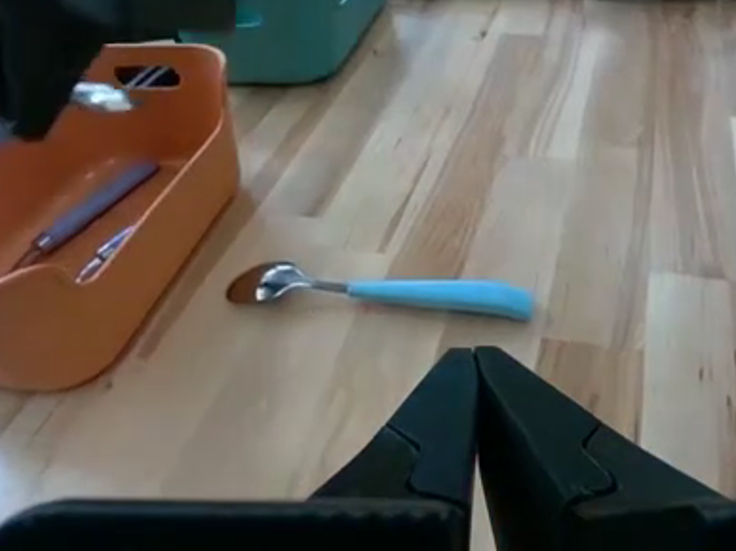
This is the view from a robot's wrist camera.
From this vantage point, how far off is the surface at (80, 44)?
27 cm

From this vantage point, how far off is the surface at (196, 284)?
33 cm

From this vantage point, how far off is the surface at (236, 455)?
25 cm

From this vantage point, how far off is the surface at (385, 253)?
33 cm

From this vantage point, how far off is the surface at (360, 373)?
27 cm

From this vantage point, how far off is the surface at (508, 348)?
27 cm

